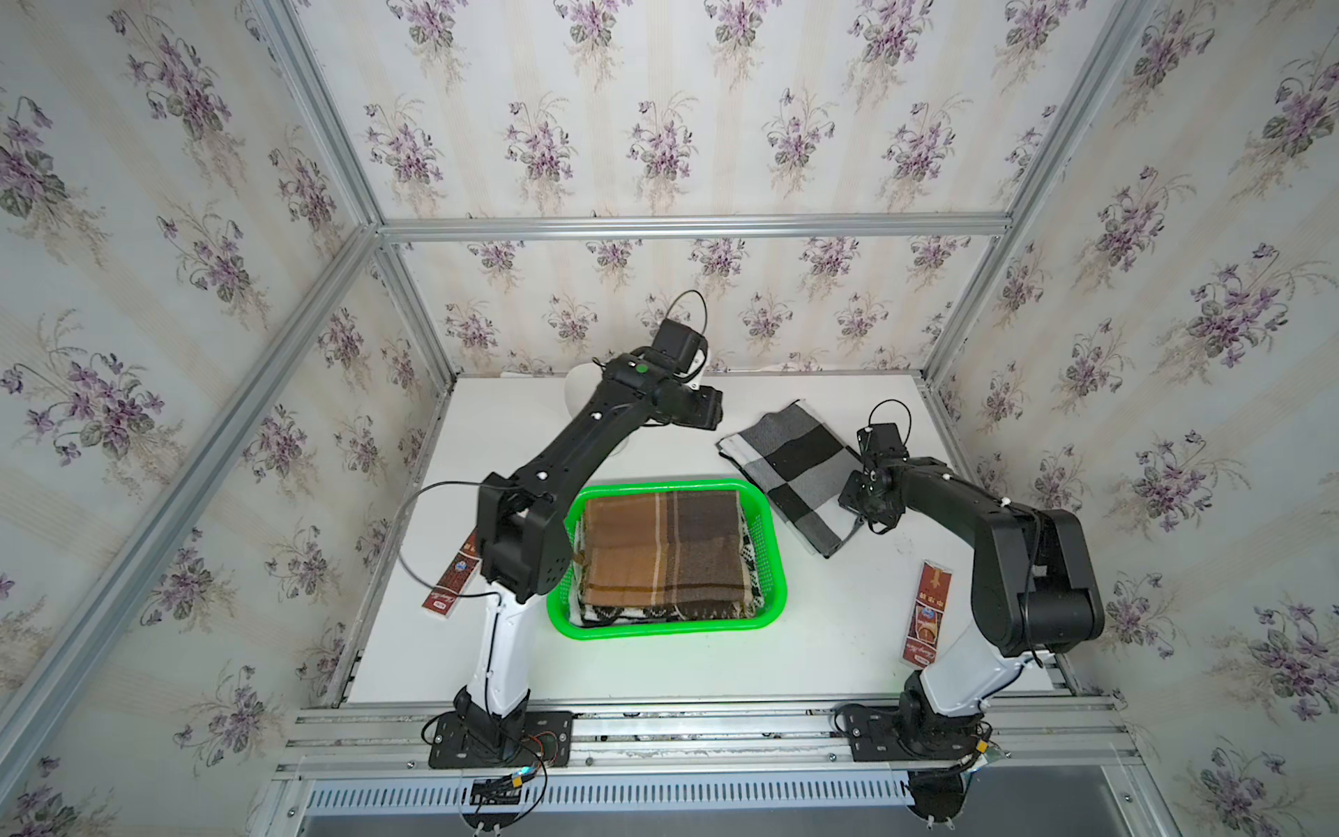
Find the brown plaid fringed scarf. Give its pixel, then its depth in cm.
(686, 553), 84.1 cm
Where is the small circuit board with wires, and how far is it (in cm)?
(498, 789), 72.3 cm
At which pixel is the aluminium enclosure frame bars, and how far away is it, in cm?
(388, 231), 95.5 cm
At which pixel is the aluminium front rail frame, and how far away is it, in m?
(780, 756), 0.737 m
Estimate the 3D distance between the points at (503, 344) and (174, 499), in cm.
70.6
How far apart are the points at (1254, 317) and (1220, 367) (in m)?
0.066
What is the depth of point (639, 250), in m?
1.033
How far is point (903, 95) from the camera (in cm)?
83.4
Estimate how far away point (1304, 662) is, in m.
0.555
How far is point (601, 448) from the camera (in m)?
0.580
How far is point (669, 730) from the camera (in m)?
0.765
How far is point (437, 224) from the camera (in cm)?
96.5
